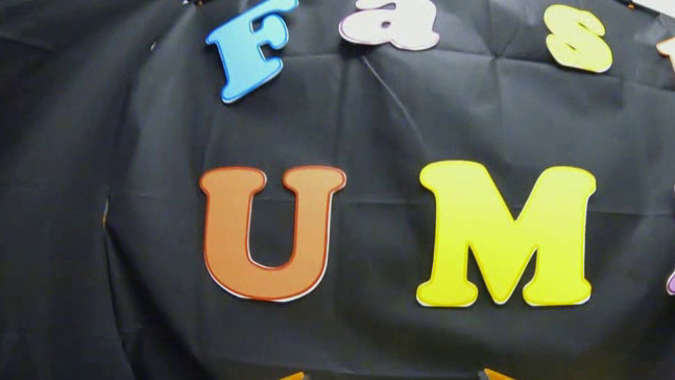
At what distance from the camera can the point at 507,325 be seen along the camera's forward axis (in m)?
0.490

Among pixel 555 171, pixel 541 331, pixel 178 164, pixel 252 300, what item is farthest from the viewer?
pixel 178 164

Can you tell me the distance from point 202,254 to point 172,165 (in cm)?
22.9

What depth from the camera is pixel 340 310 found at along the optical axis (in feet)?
1.864

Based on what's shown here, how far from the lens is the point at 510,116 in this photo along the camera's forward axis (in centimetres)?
57.6

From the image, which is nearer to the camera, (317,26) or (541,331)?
(541,331)

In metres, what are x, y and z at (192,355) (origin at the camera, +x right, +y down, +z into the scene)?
(-0.340, 0.385, 0.600)

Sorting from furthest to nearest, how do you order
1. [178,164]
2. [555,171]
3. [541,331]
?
1. [178,164]
2. [555,171]
3. [541,331]

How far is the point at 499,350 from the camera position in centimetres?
48.1

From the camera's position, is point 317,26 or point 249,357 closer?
point 249,357

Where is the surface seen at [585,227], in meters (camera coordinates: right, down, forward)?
(0.458, 0.062, 0.493)

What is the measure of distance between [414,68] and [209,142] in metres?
0.460

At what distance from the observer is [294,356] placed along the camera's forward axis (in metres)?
0.565

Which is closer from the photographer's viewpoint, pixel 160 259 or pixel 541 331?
pixel 541 331

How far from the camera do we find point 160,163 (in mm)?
669

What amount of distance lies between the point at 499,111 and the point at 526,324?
467mm

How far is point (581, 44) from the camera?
0.570 m

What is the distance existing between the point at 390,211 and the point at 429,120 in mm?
210

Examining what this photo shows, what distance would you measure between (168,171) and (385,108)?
47.9 centimetres

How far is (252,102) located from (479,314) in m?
0.660

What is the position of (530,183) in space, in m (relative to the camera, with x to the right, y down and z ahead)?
(0.350, -0.025, 0.541)

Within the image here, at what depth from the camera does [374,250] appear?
0.579 meters

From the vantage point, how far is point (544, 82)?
0.577 m
